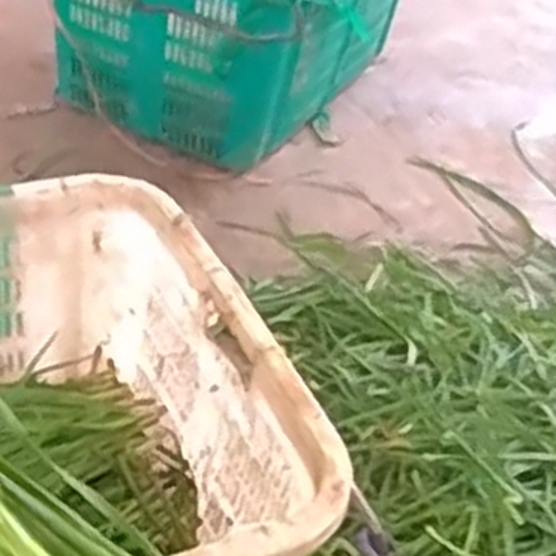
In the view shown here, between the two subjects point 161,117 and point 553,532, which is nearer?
point 553,532

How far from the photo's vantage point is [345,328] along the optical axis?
141.2 cm

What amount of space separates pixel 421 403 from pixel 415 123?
2.866 ft

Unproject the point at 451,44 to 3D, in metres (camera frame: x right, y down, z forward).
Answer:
(0.376, -0.510, 2.302)

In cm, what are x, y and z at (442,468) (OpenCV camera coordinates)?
(17.6, 20.5, 113.1)

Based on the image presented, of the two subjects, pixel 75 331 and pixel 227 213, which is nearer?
pixel 75 331

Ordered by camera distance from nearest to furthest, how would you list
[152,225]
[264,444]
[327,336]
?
[264,444]
[152,225]
[327,336]

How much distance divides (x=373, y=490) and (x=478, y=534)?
12.6 cm

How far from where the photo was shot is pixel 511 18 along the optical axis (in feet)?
8.135

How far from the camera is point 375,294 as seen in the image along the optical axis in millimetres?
1496

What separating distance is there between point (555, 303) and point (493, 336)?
0.706ft

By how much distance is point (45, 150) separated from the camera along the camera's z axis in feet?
5.728

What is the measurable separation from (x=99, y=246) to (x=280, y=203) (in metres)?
0.665

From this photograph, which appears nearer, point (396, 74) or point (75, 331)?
point (75, 331)

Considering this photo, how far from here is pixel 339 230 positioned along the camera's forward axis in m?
1.652

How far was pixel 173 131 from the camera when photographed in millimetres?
1718

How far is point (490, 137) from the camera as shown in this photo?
1.988 metres

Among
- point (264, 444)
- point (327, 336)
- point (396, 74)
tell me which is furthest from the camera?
point (396, 74)

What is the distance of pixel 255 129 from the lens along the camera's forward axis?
171.0 centimetres

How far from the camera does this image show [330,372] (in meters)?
1.313

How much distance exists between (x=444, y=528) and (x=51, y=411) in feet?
1.370

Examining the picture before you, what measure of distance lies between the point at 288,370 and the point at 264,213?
0.850 metres

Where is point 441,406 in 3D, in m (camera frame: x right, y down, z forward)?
(0.185, 0.148, 1.204)
